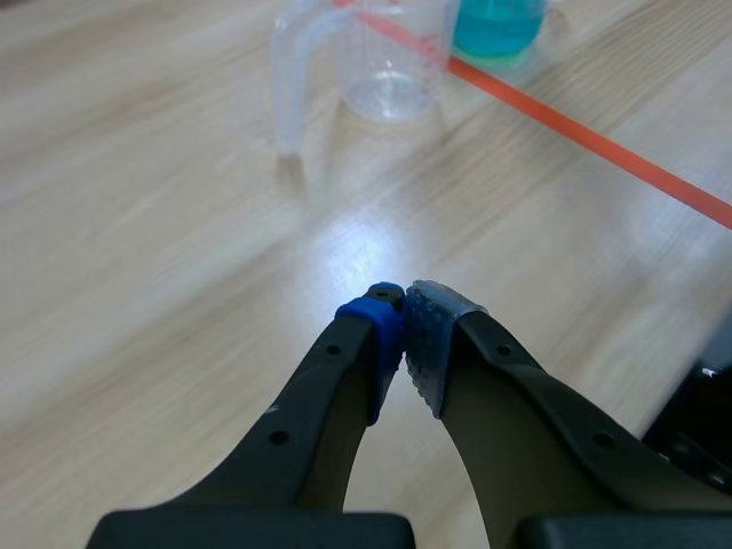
Pixel (x=637, y=212) is at a depth of 28.0 centimeters.
The distance between the lens and the bare wooden table @ (x=173, y=287) is 24.4 centimeters.
The vector from the empty cup @ (x=378, y=58) to the bare wooden table @ (x=173, y=287) has a length of 18.1 centimeters.
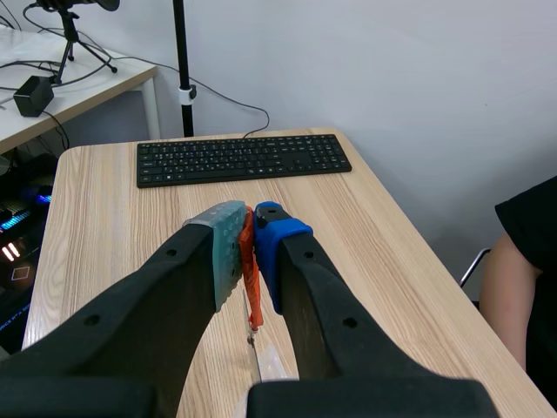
The plate @ (x=265, y=362) is at a depth of 42.2 centimeters.
The distance between the lens and pixel (x=359, y=245) is 57.8 centimeters.
The vector from pixel (x=163, y=320) to the plate @ (x=265, y=362) has a length of 38.3 centimeters.
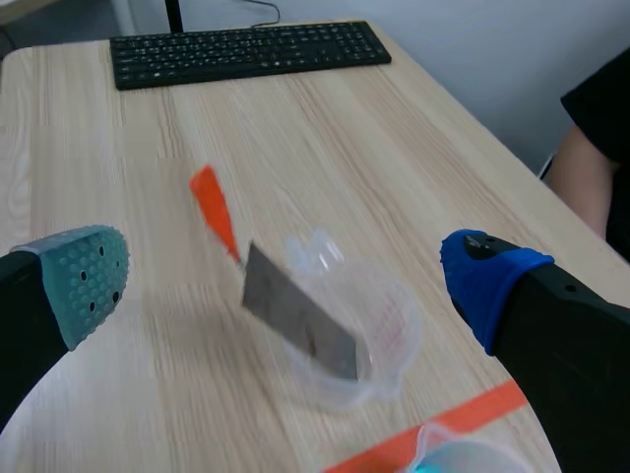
The grey metal strip @ (x=297, y=313) is at a depth of 25.8 centimeters.
The distance between the lens and the black keyboard @ (x=247, y=50) is 58.8 centimeters.
The vector from the grey metal strip @ (x=297, y=313) to pixel (x=579, y=130) has a length of 57.5 centimeters.
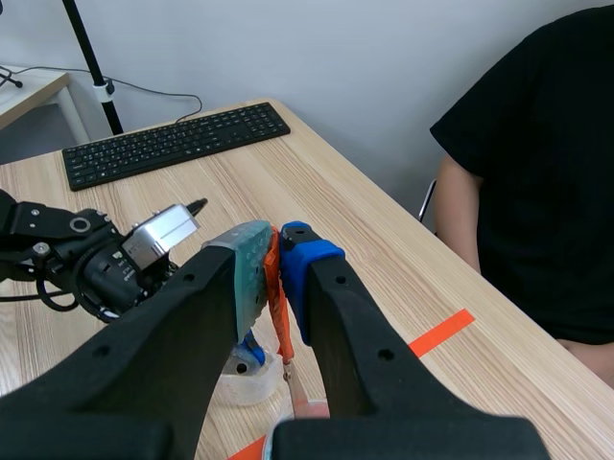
The keyboard @ (x=174, y=143) is at a depth of 72.7 centimeters.
The distance between the lens and pixel (x=156, y=322) is 7.0 centimeters.
The vector from pixel (x=474, y=137) to the keyboard @ (x=174, y=143) has a length of 56.1 centimeters.
